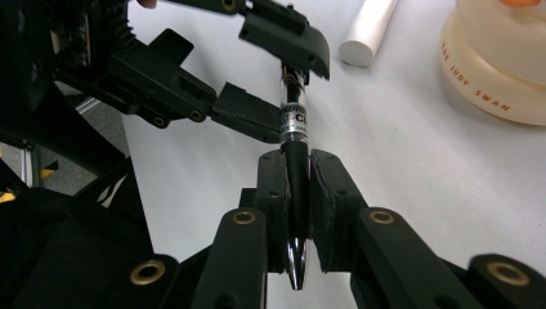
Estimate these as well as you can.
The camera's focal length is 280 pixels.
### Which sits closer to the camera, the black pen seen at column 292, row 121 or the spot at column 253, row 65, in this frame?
The black pen seen at column 292, row 121.

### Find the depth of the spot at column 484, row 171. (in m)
The depth is 0.155 m.

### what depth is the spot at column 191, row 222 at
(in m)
Approximately 0.192 m.

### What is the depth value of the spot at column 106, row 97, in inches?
Roughly 5.4 in from the viewpoint.

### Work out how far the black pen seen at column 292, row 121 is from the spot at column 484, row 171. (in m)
My estimate is 0.127 m.

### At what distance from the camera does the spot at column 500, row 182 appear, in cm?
That's 15.1 cm.

